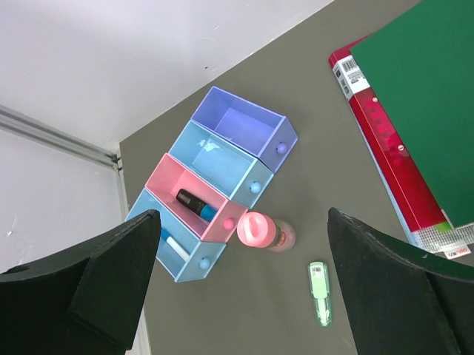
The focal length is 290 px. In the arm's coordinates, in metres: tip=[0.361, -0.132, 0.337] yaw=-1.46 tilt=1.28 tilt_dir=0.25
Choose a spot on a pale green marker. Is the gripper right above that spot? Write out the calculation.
Pale green marker: at (316, 269)
Where the gripper would land: (340, 263)
Error right in the image ≈ -0.032 m
Error up in the image ≈ -0.008 m
Image right, in the arm's axes = (cos(yaw), sin(yaw)) = (cos(-1.46), sin(-1.46)) = (0.111, -0.994)
Image up, in the arm's axes = (-sin(yaw), cos(yaw)) = (0.994, 0.111)
Move = error right · image right + error up · image up = -0.032 · (0.111, -0.994) + (-0.008) · (0.994, 0.111) = (-0.012, 0.031) m
Target = tip + move = (0.361, -0.132) + (-0.012, 0.031) = (0.349, -0.101) m
Distance to move = √((-0.012)² + 0.031²) = 0.033 m
Lined up (within 0.02 m)? 0.033 ≥ 0.02, so no
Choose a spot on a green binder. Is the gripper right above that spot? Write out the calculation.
Green binder: at (417, 62)
Where the gripper would land: (340, 263)
Error right in the image ≈ 0.146 m
Error up in the image ≈ 0.265 m
Image right, in the arm's axes = (cos(yaw), sin(yaw)) = (cos(-1.46), sin(-1.46)) = (0.111, -0.994)
Image up, in the arm's axes = (-sin(yaw), cos(yaw)) = (0.994, 0.111)
Move = error right · image right + error up · image up = 0.146 · (0.111, -0.994) + 0.265 · (0.994, 0.111) = (0.280, -0.116) m
Target = tip + move = (0.361, -0.132) + (0.280, -0.116) = (0.641, -0.248) m
Distance to move = √(0.280² + (-0.116)²) = 0.303 m
Lined up (within 0.02 m)? 0.303 ≥ 0.02, so no
